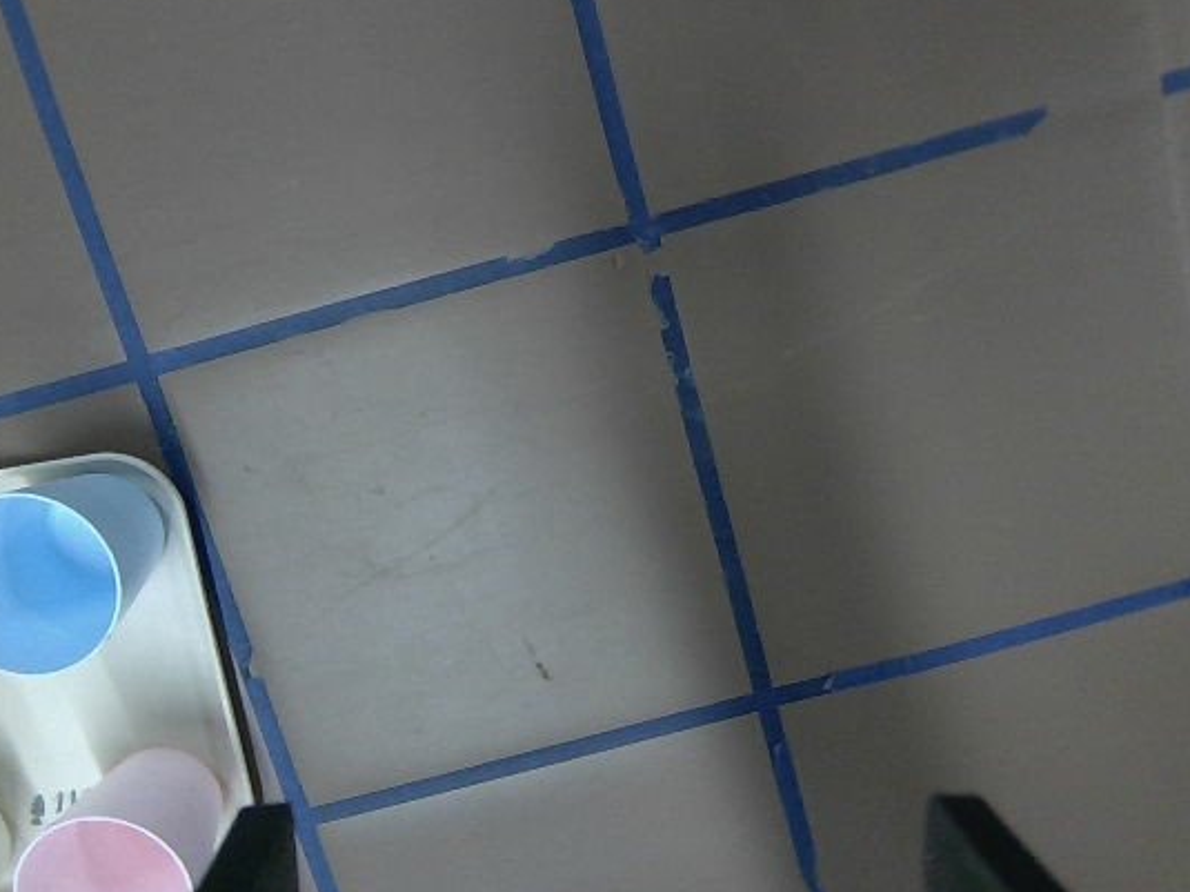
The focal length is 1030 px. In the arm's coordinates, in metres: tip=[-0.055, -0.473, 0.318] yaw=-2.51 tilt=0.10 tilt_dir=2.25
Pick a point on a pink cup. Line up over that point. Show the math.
Pink cup: at (110, 875)
Spot straight below the gripper: (547, 430)
Gap right in the image: about -0.206 m
Gap up in the image: about -0.200 m
Image right, in the arm's axes = (cos(yaw), sin(yaw)) = (cos(-2.51), sin(-2.51)) = (-0.807, -0.590)
Image up, in the arm's axes = (-sin(yaw), cos(yaw)) = (0.590, -0.807)
Move = gap right * image right + gap up * image up = -0.206 * (-0.807, -0.590) + (-0.200) * (0.590, -0.807) = (0.048, 0.283) m
New position = tip + move = (-0.055, -0.473) + (0.048, 0.283) = (-0.007, -0.190) m
Distance to move = sqrt(0.048^2 + 0.283^2) = 0.287 m
Already lined up (within 0.02 m)? 0.287 >= 0.02, so no
